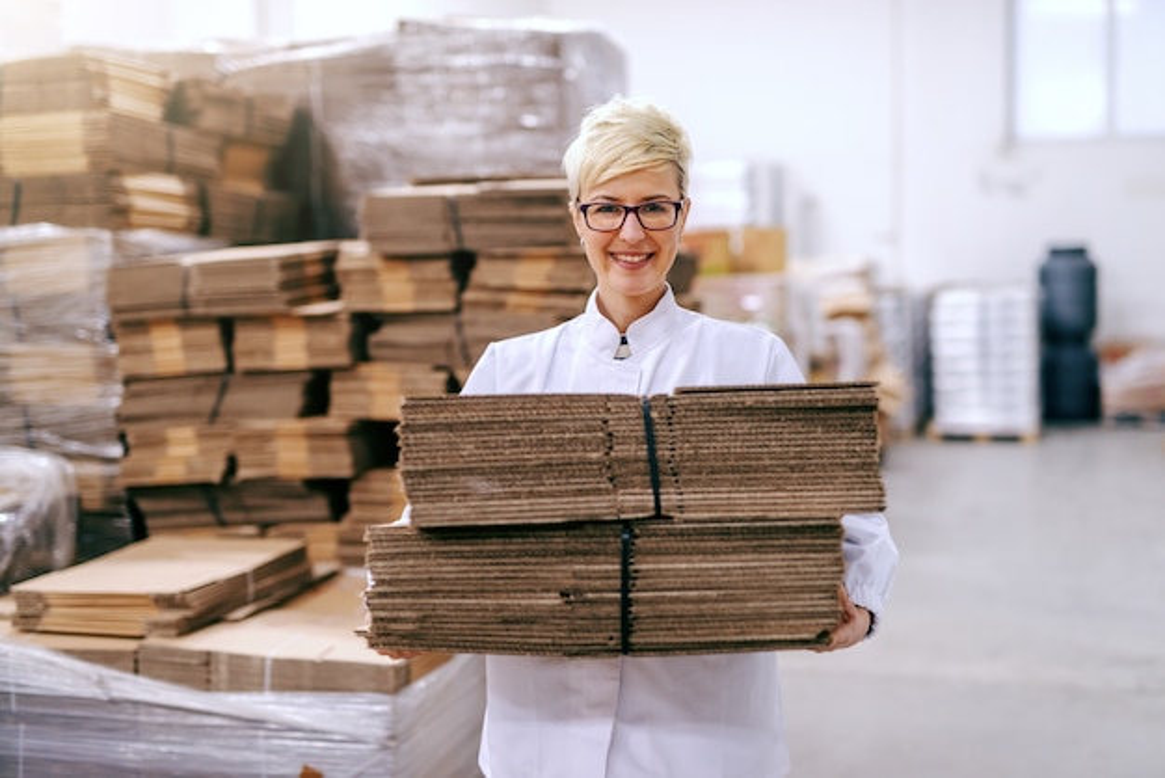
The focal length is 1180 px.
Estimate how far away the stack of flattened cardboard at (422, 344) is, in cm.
455.9
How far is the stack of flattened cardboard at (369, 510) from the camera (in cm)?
460.9
